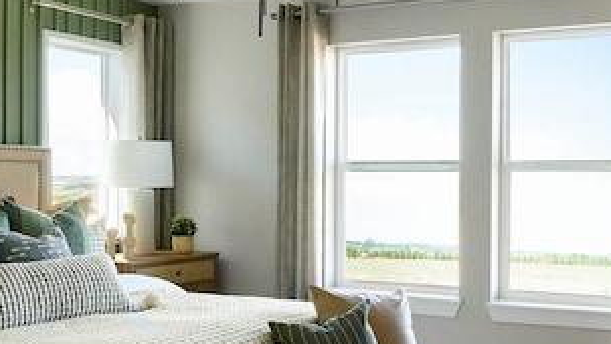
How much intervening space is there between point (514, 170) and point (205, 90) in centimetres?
214

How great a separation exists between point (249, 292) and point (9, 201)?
5.69 feet

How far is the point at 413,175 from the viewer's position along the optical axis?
509cm

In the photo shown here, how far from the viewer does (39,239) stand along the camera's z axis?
12.4 ft

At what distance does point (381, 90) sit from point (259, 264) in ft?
4.41

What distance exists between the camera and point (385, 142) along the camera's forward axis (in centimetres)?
522

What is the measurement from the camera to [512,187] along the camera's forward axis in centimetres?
473

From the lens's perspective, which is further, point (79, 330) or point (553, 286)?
point (553, 286)

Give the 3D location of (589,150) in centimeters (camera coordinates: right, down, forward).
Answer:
(155, -12, 453)

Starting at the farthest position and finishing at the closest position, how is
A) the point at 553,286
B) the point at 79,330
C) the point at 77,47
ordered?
the point at 77,47 > the point at 553,286 > the point at 79,330

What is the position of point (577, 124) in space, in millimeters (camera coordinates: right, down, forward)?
(1490, -266, 4570)

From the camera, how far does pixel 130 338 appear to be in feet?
9.51

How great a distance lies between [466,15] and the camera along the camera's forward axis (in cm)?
480

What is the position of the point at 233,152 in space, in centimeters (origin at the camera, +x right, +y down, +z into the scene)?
(-45, -12, 560)

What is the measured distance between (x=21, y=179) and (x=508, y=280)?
2734mm

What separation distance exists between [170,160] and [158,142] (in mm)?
149

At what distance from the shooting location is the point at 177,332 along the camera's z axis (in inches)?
119

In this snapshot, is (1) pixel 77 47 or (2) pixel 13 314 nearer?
(2) pixel 13 314

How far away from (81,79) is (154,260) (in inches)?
48.8

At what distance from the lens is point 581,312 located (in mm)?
4371

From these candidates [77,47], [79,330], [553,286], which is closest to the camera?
[79,330]

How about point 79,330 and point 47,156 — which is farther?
point 47,156

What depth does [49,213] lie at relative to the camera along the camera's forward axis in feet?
15.6
